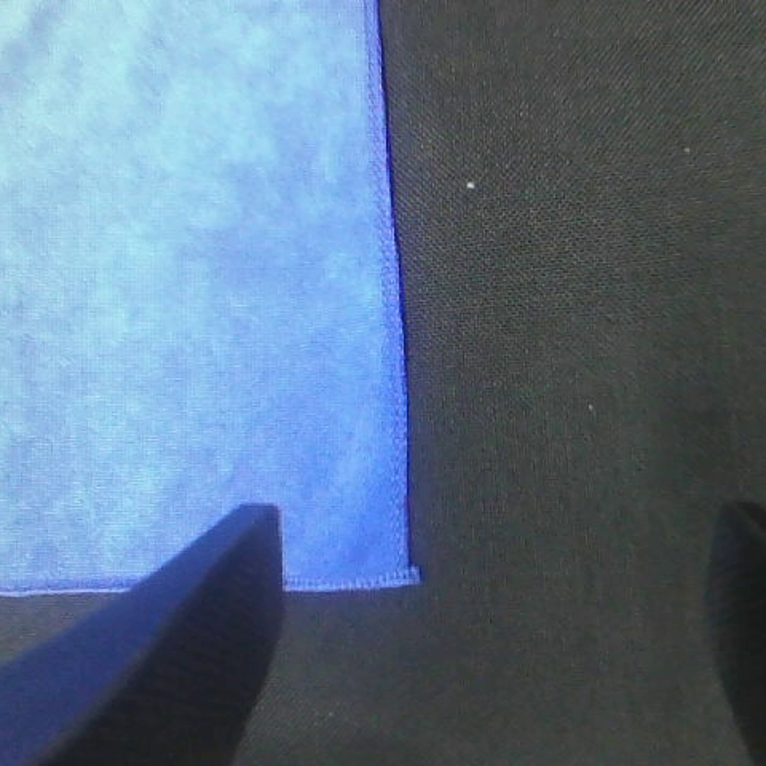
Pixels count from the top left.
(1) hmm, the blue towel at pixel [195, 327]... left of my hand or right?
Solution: I'd say left.
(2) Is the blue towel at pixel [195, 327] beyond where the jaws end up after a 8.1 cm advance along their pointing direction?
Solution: Yes.
